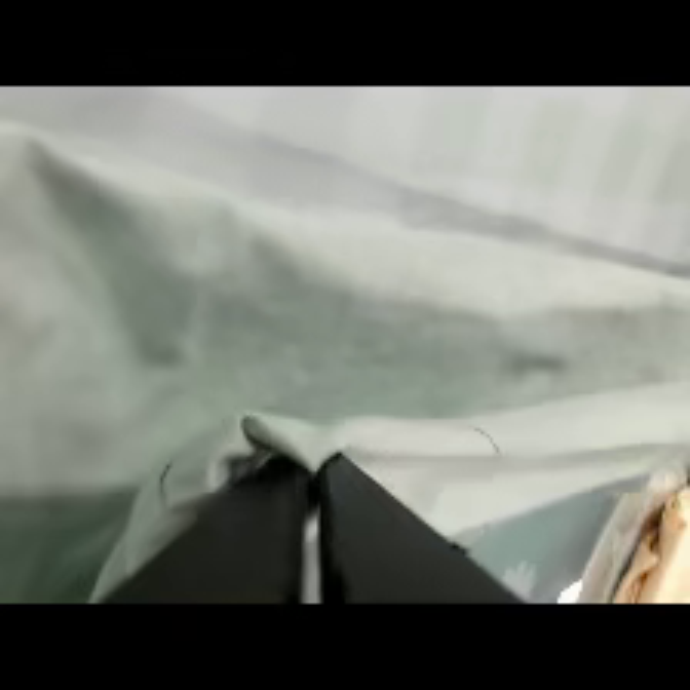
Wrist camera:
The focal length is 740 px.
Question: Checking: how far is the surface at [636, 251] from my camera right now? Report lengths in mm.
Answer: 431 mm

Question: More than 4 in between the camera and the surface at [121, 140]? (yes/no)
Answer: yes

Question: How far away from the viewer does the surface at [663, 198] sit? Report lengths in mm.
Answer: 427 mm

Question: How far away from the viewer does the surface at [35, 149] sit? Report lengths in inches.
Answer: 7 in

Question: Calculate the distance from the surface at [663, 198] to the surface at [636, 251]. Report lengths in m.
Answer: 0.03 m

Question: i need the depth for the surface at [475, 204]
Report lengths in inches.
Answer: 12 in

